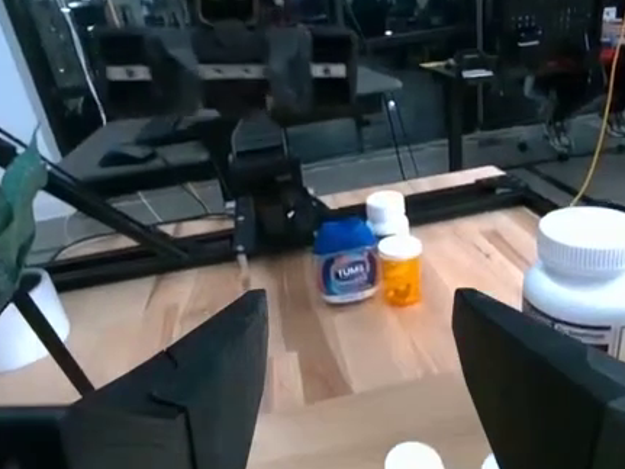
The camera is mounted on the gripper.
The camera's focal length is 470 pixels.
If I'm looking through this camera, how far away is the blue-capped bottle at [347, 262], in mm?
488 millimeters
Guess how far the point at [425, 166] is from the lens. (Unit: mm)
3209 millimeters
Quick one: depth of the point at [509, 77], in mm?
2125 millimeters
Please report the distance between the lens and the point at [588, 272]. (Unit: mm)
231 millimeters
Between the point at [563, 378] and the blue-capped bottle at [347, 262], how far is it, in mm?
423 millimeters
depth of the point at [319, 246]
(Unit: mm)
494 millimeters
